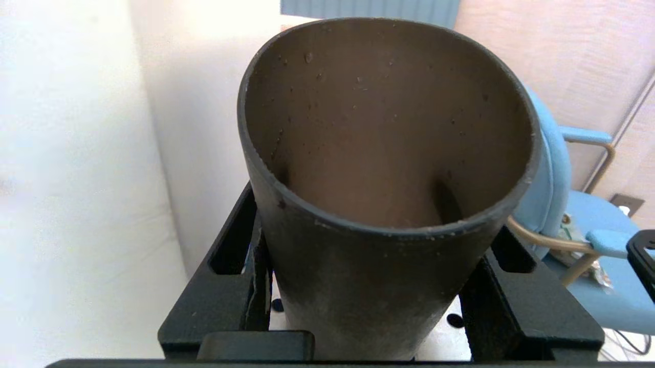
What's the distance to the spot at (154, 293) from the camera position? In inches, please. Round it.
That's 5 in.
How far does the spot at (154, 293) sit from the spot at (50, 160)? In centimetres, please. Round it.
My estimate is 6 cm.
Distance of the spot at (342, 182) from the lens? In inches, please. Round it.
About 6 in.
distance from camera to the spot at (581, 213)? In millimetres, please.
Close to 1000 mm.
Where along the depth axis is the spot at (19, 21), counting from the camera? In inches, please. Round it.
Around 3 in.
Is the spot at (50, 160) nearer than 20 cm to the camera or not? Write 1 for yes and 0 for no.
1
